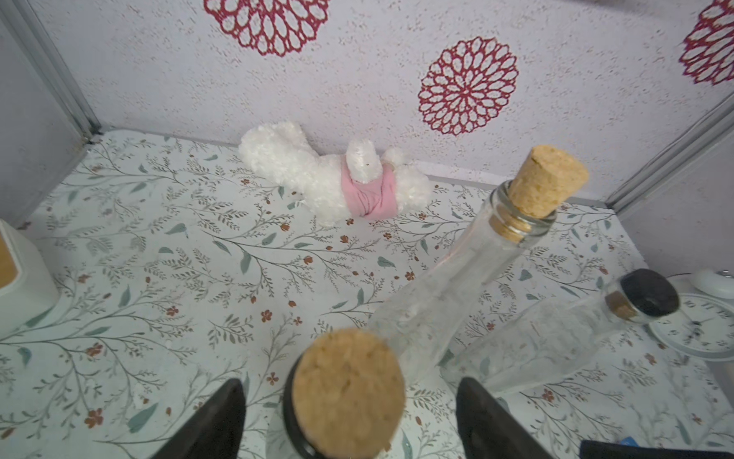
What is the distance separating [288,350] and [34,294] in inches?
12.24

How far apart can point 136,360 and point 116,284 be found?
11.3 cm

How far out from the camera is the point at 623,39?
464mm

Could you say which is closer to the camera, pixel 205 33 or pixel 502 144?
pixel 205 33

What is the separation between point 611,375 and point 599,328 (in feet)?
1.040

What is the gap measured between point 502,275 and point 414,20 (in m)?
0.417

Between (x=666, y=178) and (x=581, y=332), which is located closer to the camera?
(x=581, y=332)

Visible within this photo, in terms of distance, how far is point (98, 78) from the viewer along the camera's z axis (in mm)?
499

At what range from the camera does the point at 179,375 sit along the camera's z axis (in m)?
0.331

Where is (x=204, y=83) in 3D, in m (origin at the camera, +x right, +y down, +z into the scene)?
(-0.302, -0.254, 0.508)

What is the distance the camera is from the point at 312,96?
0.529 meters

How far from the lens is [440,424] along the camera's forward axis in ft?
1.161

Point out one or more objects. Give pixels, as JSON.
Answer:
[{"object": "clear corked bottle", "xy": [450, 289]}, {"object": "cork stopper", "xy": [349, 395]}, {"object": "clear black-capped bottle", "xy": [558, 332]}]

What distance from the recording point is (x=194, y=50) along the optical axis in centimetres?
46.7

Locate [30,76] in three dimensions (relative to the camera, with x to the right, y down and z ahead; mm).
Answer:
(-572, -244, 448)

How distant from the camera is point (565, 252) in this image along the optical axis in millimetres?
560

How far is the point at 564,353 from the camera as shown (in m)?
0.237

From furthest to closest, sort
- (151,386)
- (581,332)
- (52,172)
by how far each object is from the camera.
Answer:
(52,172), (151,386), (581,332)
